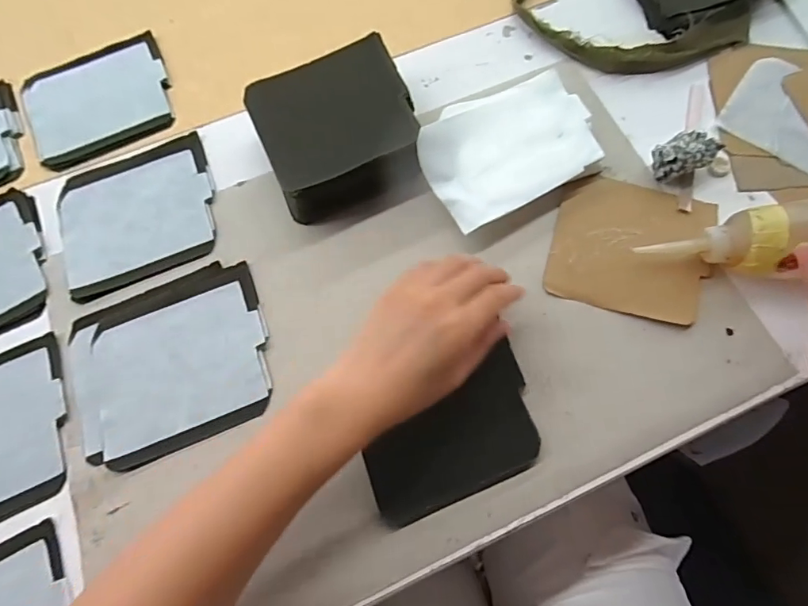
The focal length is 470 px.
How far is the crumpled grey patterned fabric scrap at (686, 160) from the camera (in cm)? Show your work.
Opposite edges: (653, 176), (718, 139)
True span ≈ 6.9 cm
Span in pixels = √((718 - 653)² + (176 - 139)²) = 75 px
Depth = focal length × true span / span in pixels = 470 × 6.9 / 75 = 43.2 cm
